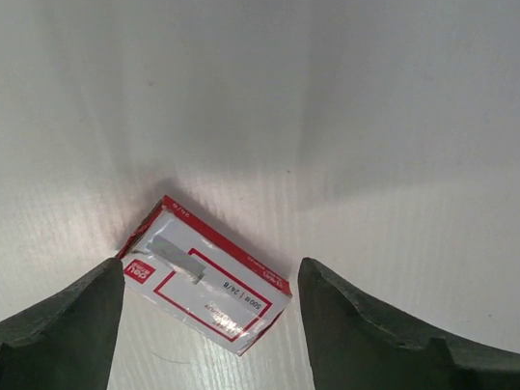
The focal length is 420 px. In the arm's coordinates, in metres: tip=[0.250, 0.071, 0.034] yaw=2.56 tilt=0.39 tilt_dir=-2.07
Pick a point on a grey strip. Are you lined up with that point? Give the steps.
Grey strip: pixel (177, 259)
Spot straight below the gripper: (211, 245)
Error right in the image ~ -0.013 m
Error up in the image ~ -0.005 m
Image right, in the arm's axes = (cos(yaw), sin(yaw)) = (cos(2.56), sin(2.56)) = (-0.836, 0.549)
Image up, in the arm's axes = (-sin(yaw), cos(yaw)) = (-0.549, -0.836)
Move = error right * image right + error up * image up = -0.013 * (-0.836, 0.549) + (-0.005) * (-0.549, -0.836) = (0.014, -0.003) m
Target = tip + move = (0.250, 0.071) + (0.014, -0.003) = (0.264, 0.068) m
Distance to move = sqrt(0.014**2 + (-0.003)**2) = 0.014 m
Lined up (within 0.02 m)? 0.014 < 0.02, so yes
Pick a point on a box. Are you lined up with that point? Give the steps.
Box: pixel (229, 290)
Spot straight below the gripper: (211, 245)
Error right in the image ~ 0.008 m
Error up in the image ~ -0.019 m
Image right, in the arm's axes = (cos(yaw), sin(yaw)) = (cos(2.56), sin(2.56)) = (-0.836, 0.549)
Image up, in the arm's axes = (-sin(yaw), cos(yaw)) = (-0.549, -0.836)
Move = error right * image right + error up * image up = 0.008 * (-0.836, 0.549) + (-0.019) * (-0.549, -0.836) = (0.004, 0.020) m
Target = tip + move = (0.250, 0.071) + (0.004, 0.020) = (0.254, 0.091) m
Distance to move = sqrt(0.004**2 + 0.020**2) = 0.02040 m
Lined up (within 0.02 m)? 0.02040 >= 0.02, so no
